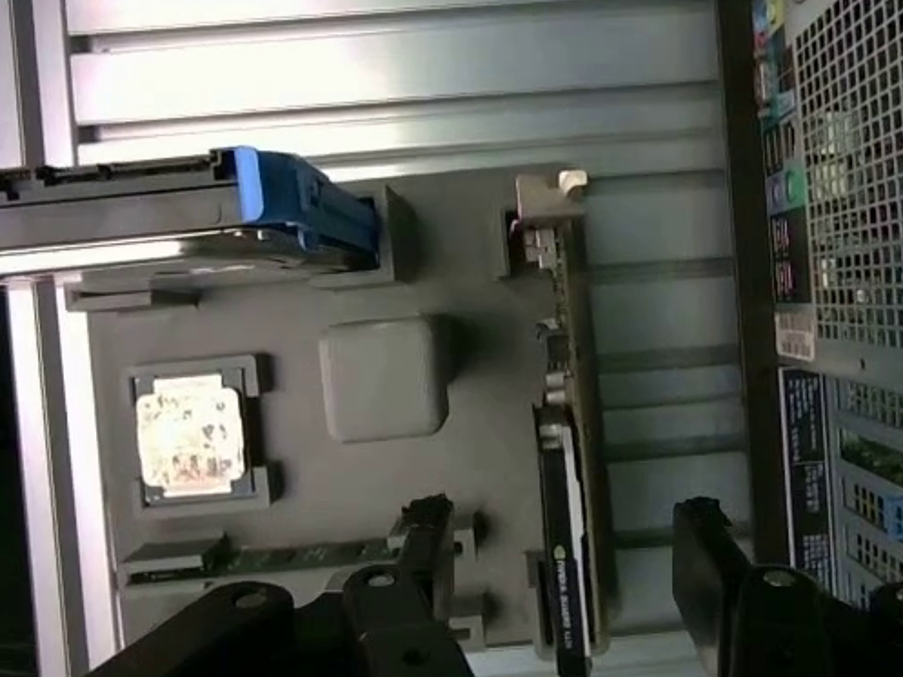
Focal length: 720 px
To grasp the processor chip, what opening width is needed?
a: 7.0 cm
b: 11.3 cm
c: 4.3 cm
Answer: c
Tell me the distance from the viewpoint to the processor chip.
a: 29.5 cm
b: 13.8 cm
c: 3.1 cm
d: 6.5 cm
Answer: a
